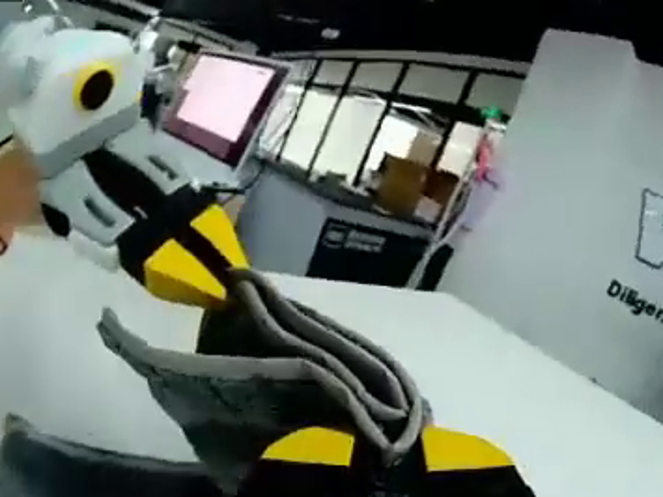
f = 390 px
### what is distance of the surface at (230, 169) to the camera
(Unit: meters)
0.707 meters from the camera.

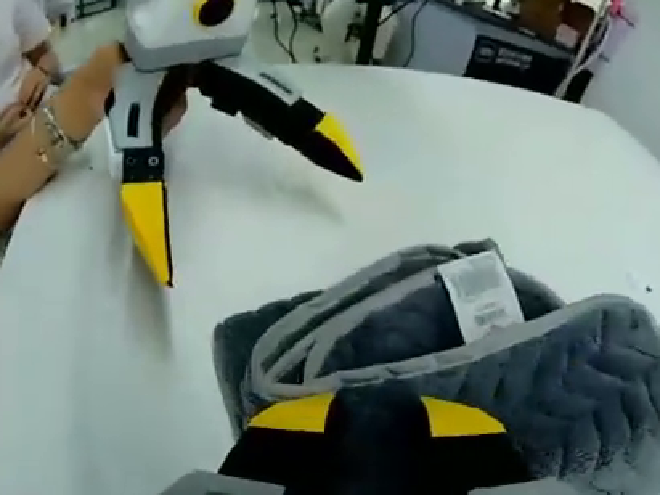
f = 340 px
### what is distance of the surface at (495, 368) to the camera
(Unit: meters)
0.113 meters from the camera.

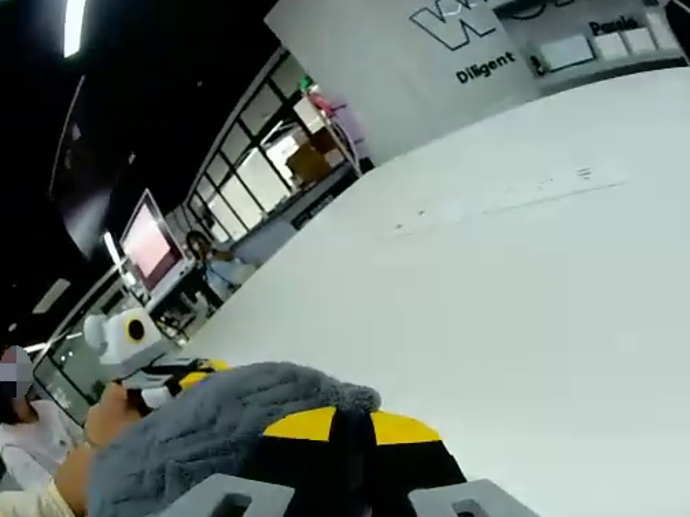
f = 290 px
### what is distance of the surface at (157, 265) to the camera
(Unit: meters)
0.738 meters from the camera.

